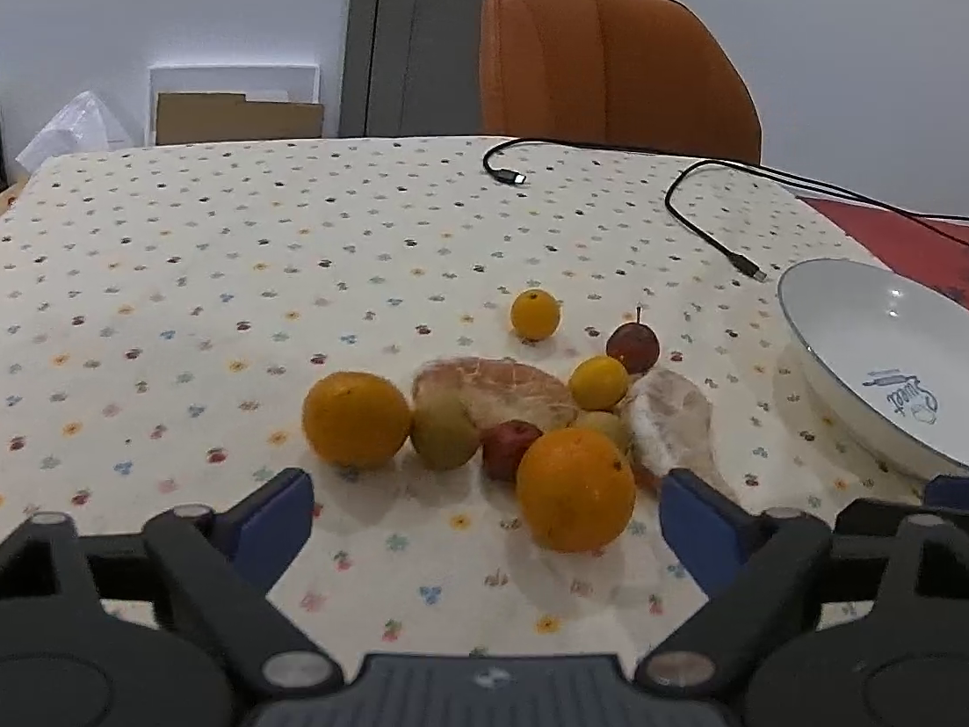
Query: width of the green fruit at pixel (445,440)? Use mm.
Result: 24
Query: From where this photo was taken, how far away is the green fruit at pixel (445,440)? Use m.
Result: 0.240
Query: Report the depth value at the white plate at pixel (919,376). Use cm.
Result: 34.9
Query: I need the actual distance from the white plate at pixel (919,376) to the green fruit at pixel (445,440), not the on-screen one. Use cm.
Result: 30.8
